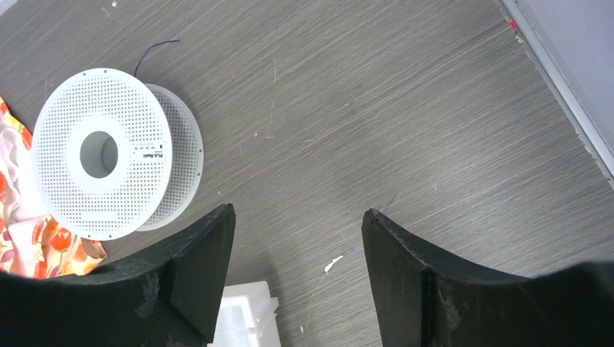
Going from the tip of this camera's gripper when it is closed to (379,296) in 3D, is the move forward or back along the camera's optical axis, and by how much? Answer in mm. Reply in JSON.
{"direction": "back", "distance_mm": 31}

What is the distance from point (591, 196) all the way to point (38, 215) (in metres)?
0.69

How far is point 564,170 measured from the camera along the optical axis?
1.017 ft

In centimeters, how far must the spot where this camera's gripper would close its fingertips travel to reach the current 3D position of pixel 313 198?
22.0

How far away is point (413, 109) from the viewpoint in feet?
1.12

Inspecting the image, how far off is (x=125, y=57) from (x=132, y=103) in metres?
0.12

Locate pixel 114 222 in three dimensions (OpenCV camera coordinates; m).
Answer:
(-0.214, 0.051, 0.353)

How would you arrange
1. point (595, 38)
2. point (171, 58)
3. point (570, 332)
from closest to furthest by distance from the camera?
point (570, 332) < point (595, 38) < point (171, 58)

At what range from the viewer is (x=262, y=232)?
0.38m

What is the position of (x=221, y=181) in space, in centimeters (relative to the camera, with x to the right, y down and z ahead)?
(-10.3, 0.5, 39.6)

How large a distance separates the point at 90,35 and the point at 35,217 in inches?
10.85

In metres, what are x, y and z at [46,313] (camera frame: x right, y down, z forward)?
(-0.038, 0.020, 0.046)

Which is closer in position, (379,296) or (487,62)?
(379,296)

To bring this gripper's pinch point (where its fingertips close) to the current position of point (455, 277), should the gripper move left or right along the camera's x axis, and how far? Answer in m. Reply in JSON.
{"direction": "right", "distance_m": 0.036}

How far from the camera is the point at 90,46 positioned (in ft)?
1.44

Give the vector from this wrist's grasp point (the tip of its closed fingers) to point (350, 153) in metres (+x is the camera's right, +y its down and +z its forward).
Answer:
(0.057, -0.045, 0.209)

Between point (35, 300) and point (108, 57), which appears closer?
point (35, 300)

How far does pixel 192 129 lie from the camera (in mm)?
401

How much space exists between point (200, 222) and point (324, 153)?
0.843ft

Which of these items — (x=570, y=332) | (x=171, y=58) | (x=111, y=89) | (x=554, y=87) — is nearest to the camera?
(x=570, y=332)

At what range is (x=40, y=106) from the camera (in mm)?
461

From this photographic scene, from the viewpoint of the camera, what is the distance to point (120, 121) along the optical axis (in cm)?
35.1

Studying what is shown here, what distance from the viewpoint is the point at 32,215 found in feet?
1.49

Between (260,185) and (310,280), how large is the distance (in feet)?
0.42

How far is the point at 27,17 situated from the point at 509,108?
665 millimetres

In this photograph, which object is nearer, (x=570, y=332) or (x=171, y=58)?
(x=570, y=332)

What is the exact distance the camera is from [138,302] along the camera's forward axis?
6.4 cm
